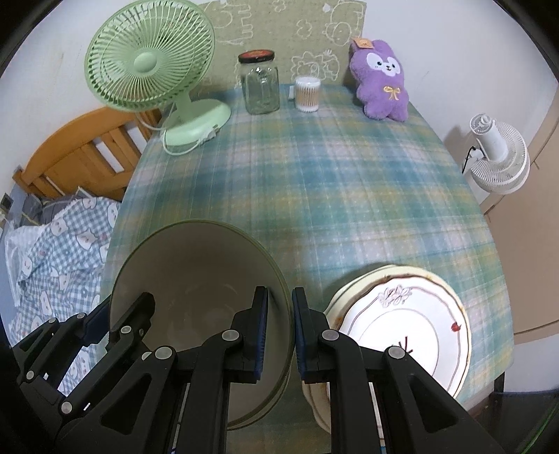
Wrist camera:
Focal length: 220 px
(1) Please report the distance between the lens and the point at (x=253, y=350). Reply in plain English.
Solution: Roughly 2.8 inches.
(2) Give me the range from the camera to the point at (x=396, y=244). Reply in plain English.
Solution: It's roughly 10.5 inches from the lens.
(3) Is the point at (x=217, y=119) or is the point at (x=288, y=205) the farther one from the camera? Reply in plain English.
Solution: Looks like the point at (x=217, y=119).
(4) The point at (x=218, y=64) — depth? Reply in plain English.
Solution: Approximately 15.2 inches.
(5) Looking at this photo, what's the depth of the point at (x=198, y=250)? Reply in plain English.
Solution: Somewhere near 5.6 inches.
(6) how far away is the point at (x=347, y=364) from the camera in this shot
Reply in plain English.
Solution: It's roughly 2.4 inches from the lens.
